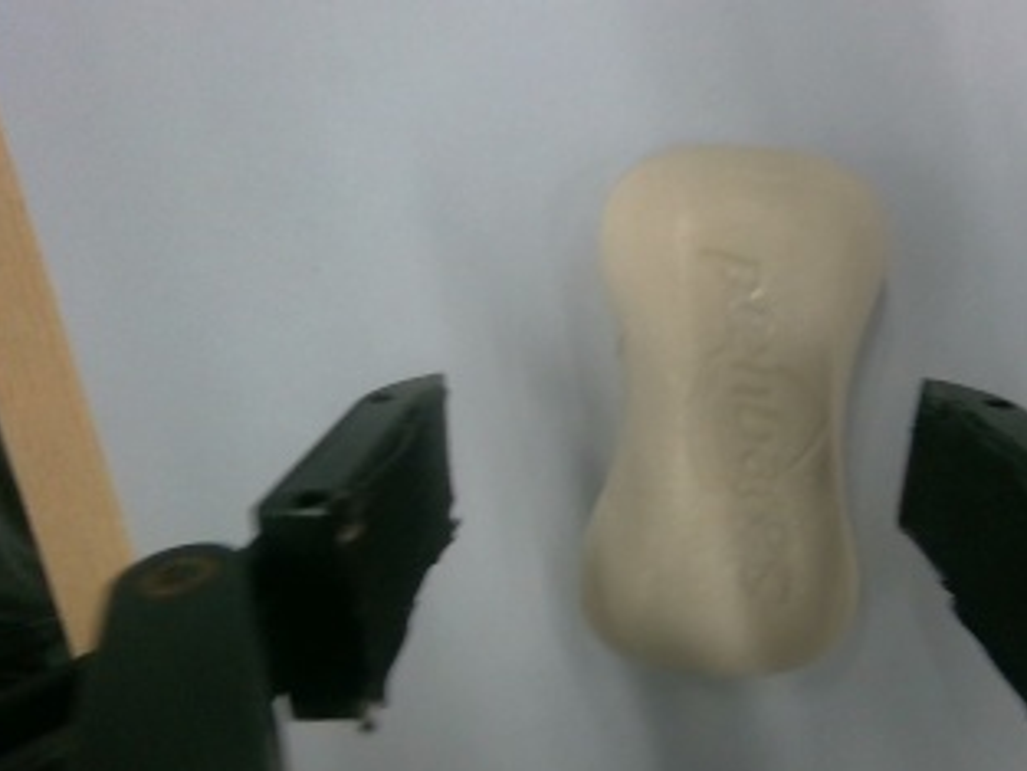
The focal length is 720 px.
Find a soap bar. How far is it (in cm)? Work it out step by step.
Pixel: (739, 421)
Endpoints: (718, 674), (748, 150)
Span in pixels = √((748 - 718)² + (674 - 150)²) = 525 px
Actual span ≈ 9.1 cm
Depth = focal length · actual span / span in pixels = 720 · 9.1 / 525 = 12.5 cm
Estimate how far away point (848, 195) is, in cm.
12.2
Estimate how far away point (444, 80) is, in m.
0.140
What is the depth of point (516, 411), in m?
0.146
